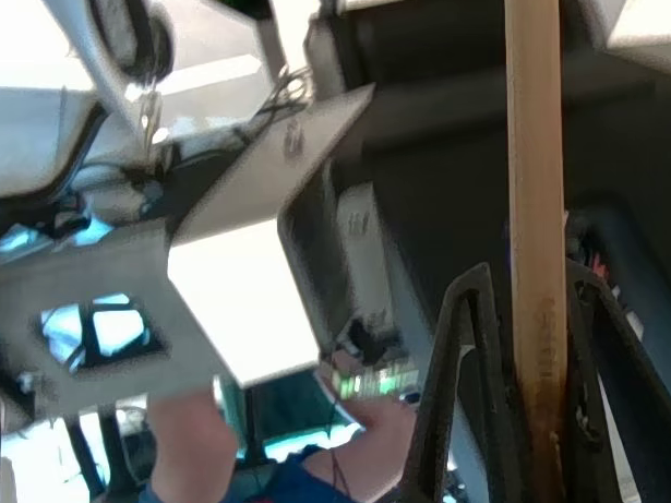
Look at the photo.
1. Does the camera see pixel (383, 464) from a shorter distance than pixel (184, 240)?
no
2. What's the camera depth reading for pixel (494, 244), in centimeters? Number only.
30.6
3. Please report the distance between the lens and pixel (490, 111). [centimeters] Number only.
34.5
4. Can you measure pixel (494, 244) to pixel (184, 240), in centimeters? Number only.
13.8
